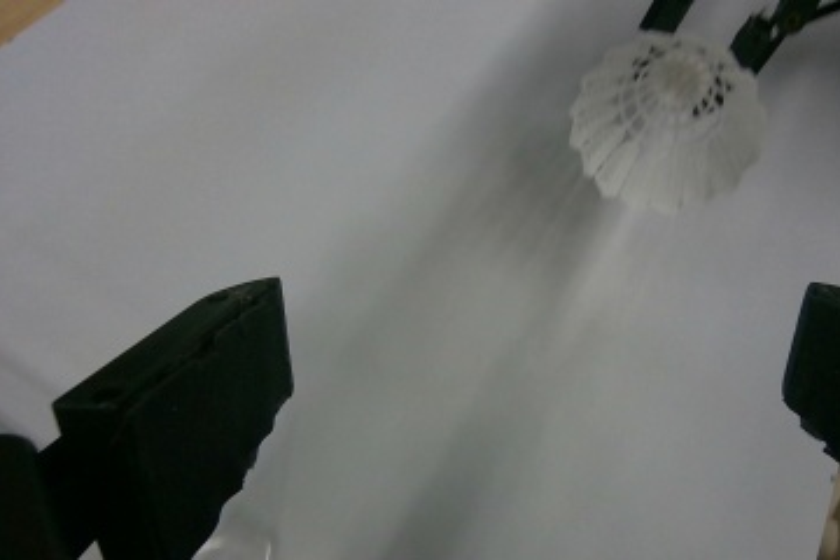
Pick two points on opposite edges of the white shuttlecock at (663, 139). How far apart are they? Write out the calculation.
Actual size ≈ 5.7 cm
Endpoints: (649, 205), (685, 39)
Apparent size = √((685 − 649)² + (205 − 39)²) = 170 px
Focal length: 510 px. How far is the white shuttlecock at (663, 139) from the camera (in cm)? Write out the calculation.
Distance from the camera = focal length × actual size ÷ apparent size = 510 × 5.7 ÷ 170 = 17.1 cm
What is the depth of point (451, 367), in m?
0.23
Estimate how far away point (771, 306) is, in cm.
25.7
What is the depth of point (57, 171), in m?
0.26
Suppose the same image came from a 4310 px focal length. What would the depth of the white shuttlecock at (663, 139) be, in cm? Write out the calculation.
Distance from the camera = focal length × actual size ÷ apparent size = 4310 × 5.7 ÷ 170 = 144.5 cm
